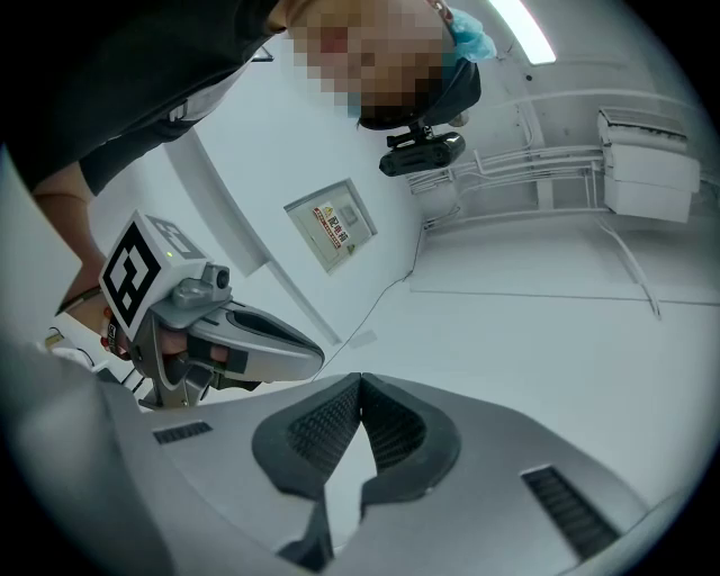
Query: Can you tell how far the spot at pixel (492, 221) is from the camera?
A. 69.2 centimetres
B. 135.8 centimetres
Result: B
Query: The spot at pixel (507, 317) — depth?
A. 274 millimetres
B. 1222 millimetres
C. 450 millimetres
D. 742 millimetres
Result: D
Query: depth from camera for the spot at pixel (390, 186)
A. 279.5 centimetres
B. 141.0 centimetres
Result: B
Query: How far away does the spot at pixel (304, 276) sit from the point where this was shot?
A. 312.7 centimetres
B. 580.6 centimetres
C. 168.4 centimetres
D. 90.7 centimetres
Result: D
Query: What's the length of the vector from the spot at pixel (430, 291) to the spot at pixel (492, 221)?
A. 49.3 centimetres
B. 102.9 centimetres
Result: B
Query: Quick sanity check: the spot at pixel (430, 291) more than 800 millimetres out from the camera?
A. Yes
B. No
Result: A
